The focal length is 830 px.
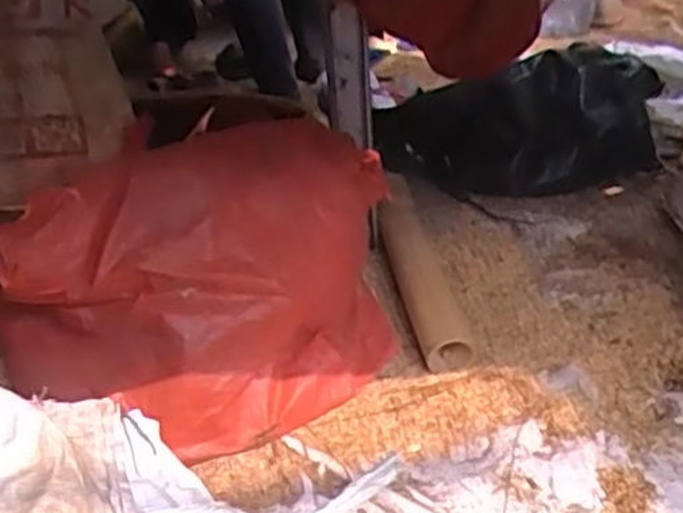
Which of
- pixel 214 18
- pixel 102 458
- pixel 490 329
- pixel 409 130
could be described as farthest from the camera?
pixel 214 18

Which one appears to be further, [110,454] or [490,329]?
[490,329]

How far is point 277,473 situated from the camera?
3.425 feet

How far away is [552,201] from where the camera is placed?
1549 millimetres

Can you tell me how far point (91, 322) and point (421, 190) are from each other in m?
0.806

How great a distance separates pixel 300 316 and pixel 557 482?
38.2 cm

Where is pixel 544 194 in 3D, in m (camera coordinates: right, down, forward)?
(0.381, -0.117, 1.553)

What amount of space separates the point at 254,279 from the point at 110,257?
0.174m

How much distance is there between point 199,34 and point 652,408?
71.55 inches

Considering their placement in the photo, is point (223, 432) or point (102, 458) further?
point (223, 432)

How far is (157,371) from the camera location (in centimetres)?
102.3

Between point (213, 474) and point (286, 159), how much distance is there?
0.415 metres

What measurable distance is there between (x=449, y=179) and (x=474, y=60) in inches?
11.29

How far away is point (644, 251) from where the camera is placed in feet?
4.782

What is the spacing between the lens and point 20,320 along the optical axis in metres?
1.046

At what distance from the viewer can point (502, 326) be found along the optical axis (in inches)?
51.75

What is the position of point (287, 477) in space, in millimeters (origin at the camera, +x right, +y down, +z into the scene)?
(-68, 276, 1036)

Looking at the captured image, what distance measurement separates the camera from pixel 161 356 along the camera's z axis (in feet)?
3.322

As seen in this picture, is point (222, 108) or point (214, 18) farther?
point (214, 18)

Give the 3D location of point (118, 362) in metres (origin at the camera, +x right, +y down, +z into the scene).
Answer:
(-0.279, 0.132, 1.036)

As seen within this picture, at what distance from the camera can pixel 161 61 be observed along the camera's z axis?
2191 mm

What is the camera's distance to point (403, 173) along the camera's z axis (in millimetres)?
1687

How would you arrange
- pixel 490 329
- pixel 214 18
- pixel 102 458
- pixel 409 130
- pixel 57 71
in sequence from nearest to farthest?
pixel 102 458
pixel 57 71
pixel 490 329
pixel 409 130
pixel 214 18
